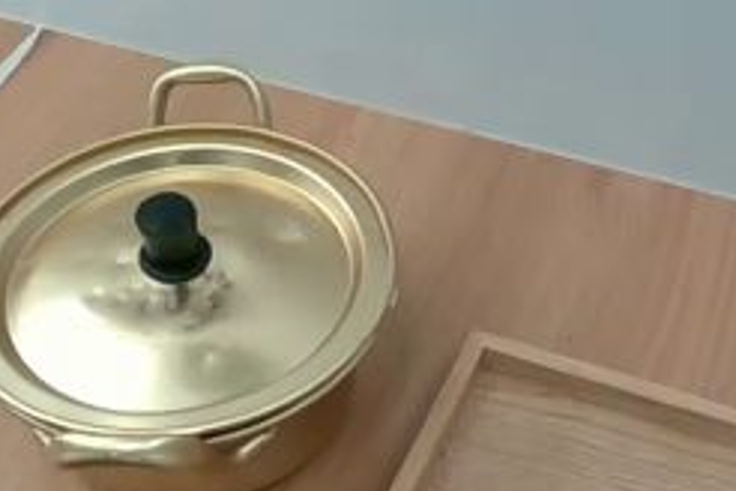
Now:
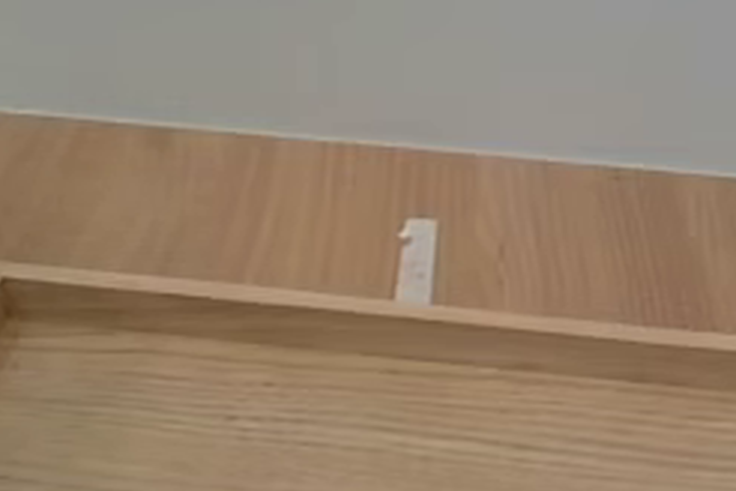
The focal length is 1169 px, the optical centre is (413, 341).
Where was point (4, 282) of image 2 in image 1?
[485, 352]
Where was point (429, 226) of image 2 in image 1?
out of view
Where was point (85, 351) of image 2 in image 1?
[534, 411]
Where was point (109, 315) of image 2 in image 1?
[554, 385]
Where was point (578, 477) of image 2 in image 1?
out of view
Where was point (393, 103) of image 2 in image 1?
out of view
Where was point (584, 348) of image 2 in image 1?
out of view
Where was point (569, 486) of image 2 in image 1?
out of view
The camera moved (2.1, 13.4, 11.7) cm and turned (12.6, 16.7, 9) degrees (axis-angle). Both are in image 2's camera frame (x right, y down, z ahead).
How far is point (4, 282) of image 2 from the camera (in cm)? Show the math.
In image 1: (485, 352)
Lens distortion: small
With the camera's turn undone = (485, 352) rotated by (-12.6, -16.7, -9) degrees = (159, 634)
Disparity in y = 634 - 282 = 352 px
Pixels from centre = 634 - 341 = 293 px
Depth = (focal length * move down - pixels from centre * move ahead) / disparity = (1169 * 13.4 - 293 * 11.7) / 352 = (15664.6 - 3428.1) / 352 = 12236.5 / 352 = 34.8 cm
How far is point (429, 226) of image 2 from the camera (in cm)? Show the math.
In image 1: out of view, so can't triangulate
Depth by eye ≈ 43.7 cm
